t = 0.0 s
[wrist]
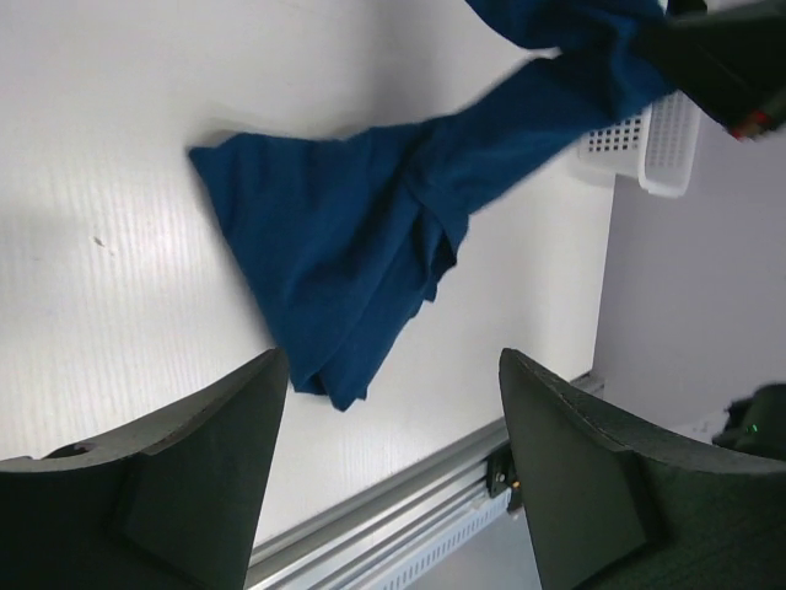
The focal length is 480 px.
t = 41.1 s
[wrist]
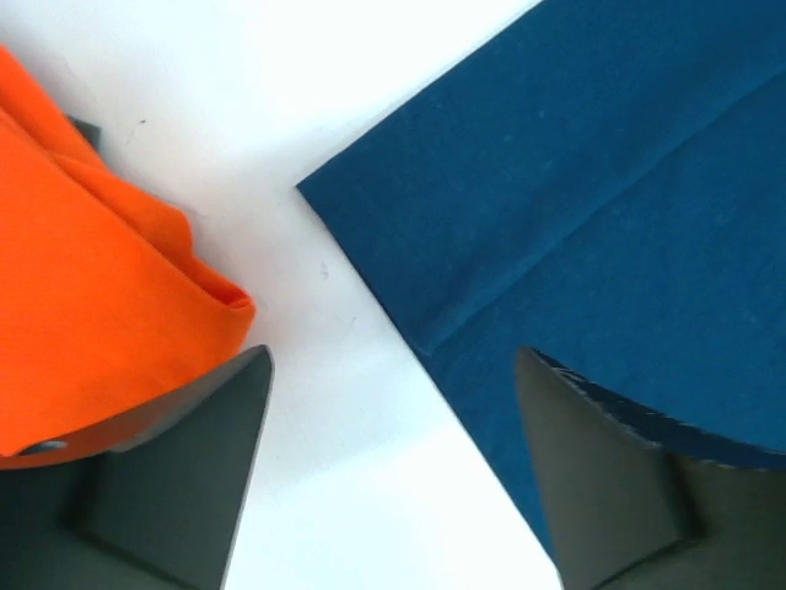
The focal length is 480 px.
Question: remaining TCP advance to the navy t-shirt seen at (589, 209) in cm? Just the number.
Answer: 8.8

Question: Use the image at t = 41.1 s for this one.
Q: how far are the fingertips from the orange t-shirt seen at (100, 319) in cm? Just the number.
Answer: 11.2

